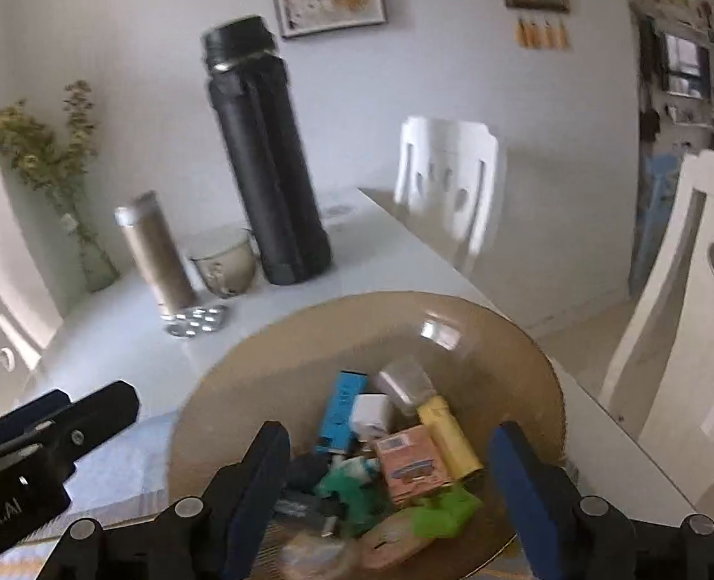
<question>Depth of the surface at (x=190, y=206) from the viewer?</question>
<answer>88.4 centimetres</answer>
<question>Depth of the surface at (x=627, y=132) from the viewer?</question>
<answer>110.6 centimetres</answer>
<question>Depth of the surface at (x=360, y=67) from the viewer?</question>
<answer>86.4 centimetres</answer>
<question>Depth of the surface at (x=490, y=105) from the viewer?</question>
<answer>97.8 centimetres</answer>
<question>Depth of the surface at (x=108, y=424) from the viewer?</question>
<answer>11.9 centimetres</answer>
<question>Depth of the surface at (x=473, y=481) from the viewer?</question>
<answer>23.4 centimetres</answer>
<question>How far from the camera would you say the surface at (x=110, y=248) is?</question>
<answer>85.2 centimetres</answer>
